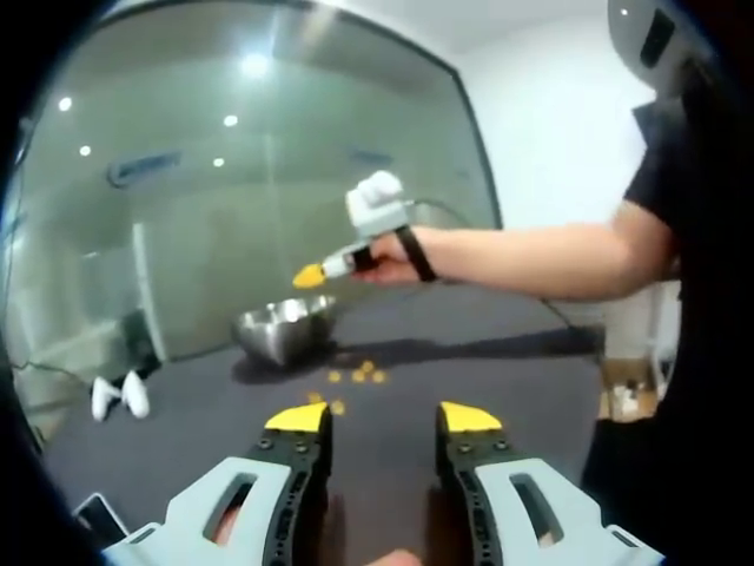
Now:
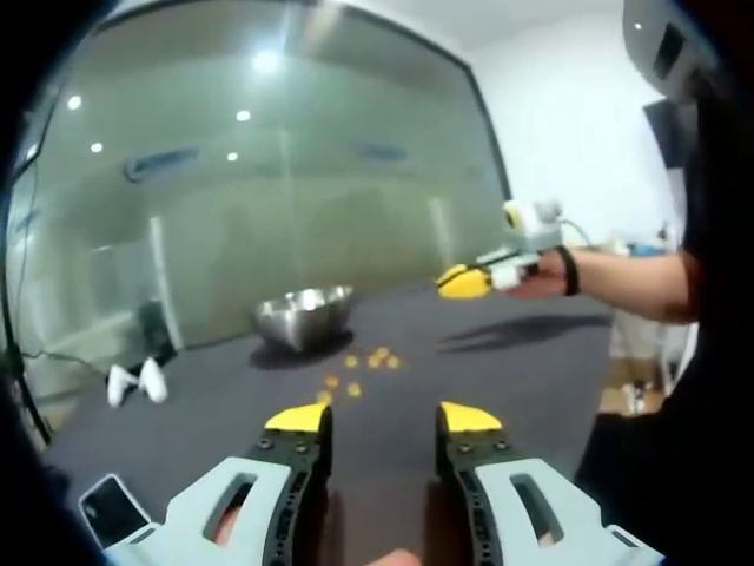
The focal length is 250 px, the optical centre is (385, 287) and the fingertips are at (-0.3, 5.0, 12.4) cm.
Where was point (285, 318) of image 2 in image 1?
[266, 331]
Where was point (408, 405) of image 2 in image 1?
[400, 412]
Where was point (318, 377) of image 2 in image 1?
[302, 392]
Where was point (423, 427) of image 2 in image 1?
[419, 432]
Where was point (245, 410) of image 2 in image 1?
[230, 424]
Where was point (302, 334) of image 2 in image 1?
[284, 347]
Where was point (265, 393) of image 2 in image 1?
[249, 407]
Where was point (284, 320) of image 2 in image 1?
[265, 333]
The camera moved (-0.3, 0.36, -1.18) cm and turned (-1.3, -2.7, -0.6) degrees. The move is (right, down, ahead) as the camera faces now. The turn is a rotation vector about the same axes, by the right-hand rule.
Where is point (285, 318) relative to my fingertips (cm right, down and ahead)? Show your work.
Match in image 1: (266, 331)
Lens distortion: small
With the camera's turn undone = (266, 331) rotated by (1.3, 2.7, 0.6) degrees = (280, 323)
Shift in x = 280 − 285 = -5 px, too small to triangulate
Estimated depth ≈ 34.3 cm
Right of the camera ≈ -14.5 cm
Down from the camera ≈ 4.6 cm
From the fingertips = (right, down, depth) − fingertips = (-14.5, 4.6, 34.3) − (-0.3, 5.0, 12.4) = (-14.2, -0.4, 21.9) cm
Would closing now pinch that exact spot? no
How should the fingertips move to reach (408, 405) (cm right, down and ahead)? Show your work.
Match in image 1: (400, 412)
Lens distortion: small
With the camera's turn undone = (400, 412) rotated by (1.3, 2.7, 0.6) degrees = (410, 406)
Shift in x = 410 − 408 = 2 px, too small to triangulate
Estimated depth ≈ 23.0 cm
Right of the camera ≈ 2.3 cm
Down from the camera ≈ 11.8 cm
From the fingertips = (right, down, depth) − fingertips = (2.3, 11.8, 23.0) − (-0.3, 5.0, 12.4) = (2.6, 6.8, 10.6) cm
Would closing now pinch that exact spot? no
